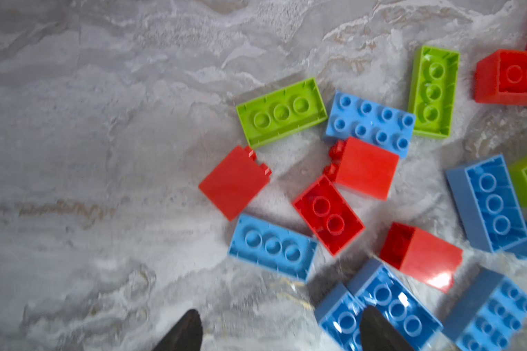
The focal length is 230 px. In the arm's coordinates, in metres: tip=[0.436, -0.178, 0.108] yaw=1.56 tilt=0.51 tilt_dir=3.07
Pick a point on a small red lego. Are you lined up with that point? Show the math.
Small red lego: at (237, 179)
Going straight down, the gripper lands at: (273, 264)
Gap right in the image ~ -0.025 m
Gap up in the image ~ 0.060 m
Image right, in the arm's axes = (cos(yaw), sin(yaw)) = (cos(1.56), sin(1.56)) = (0.011, 1.000)
Image up, in the arm's axes = (-sin(yaw), cos(yaw)) = (-1.000, 0.011)
Move = gap right * image right + gap up * image up = -0.025 * (0.011, 1.000) + 0.060 * (-1.000, 0.011) = (-0.060, -0.024) m
New position = tip + move = (0.436, -0.178) + (-0.060, -0.024) = (0.376, -0.202) m
Distance to move = sqrt((-0.060)**2 + (-0.024)**2) = 0.065 m
Lined up (within 0.02 m)? 0.065 >= 0.02, so no
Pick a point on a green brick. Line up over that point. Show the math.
Green brick: at (281, 113)
Going straight down, the gripper lands at: (273, 264)
Gap right in the image ~ 0.006 m
Gap up in the image ~ 0.110 m
Image right, in the arm's axes = (cos(yaw), sin(yaw)) = (cos(1.56), sin(1.56)) = (0.011, 1.000)
Image up, in the arm's axes = (-sin(yaw), cos(yaw)) = (-1.000, 0.011)
Move = gap right * image right + gap up * image up = 0.006 * (0.011, 1.000) + 0.110 * (-1.000, 0.011) = (-0.110, 0.007) m
New position = tip + move = (0.436, -0.178) + (-0.110, 0.007) = (0.326, -0.171) m
Distance to move = sqrt((-0.110)**2 + 0.007**2) = 0.110 m
Already lined up (within 0.02 m)? 0.110 >= 0.02, so no
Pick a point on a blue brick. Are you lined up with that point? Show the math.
Blue brick: at (481, 185)
Going straight down, the gripper lands at: (273, 264)
Gap right in the image ~ 0.164 m
Gap up in the image ~ 0.057 m
Image right, in the arm's axes = (cos(yaw), sin(yaw)) = (cos(1.56), sin(1.56)) = (0.011, 1.000)
Image up, in the arm's axes = (-sin(yaw), cos(yaw)) = (-1.000, 0.011)
Move = gap right * image right + gap up * image up = 0.164 * (0.011, 1.000) + 0.057 * (-1.000, 0.011) = (-0.055, 0.165) m
New position = tip + move = (0.436, -0.178) + (-0.055, 0.165) = (0.381, -0.013) m
Distance to move = sqrt((-0.055)**2 + 0.165**2) = 0.174 m
Lined up (within 0.02 m)? 0.174 >= 0.02, so no
